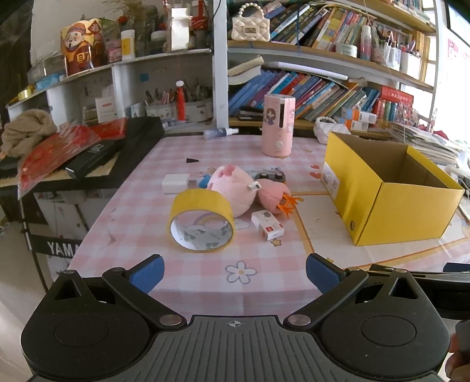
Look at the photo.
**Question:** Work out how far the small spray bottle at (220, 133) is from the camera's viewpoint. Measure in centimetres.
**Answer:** It's 68.6cm away.

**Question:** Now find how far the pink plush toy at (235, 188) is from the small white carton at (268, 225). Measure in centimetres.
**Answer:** Straight line: 7.5cm.

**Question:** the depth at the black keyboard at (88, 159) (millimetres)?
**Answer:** 477mm.

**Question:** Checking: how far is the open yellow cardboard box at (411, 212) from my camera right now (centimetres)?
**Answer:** 27.2cm.

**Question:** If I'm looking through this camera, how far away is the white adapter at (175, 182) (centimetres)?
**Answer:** Roughly 41.8cm from the viewpoint.

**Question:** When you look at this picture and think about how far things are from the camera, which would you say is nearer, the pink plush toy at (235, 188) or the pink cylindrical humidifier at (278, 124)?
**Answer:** Going with the pink plush toy.

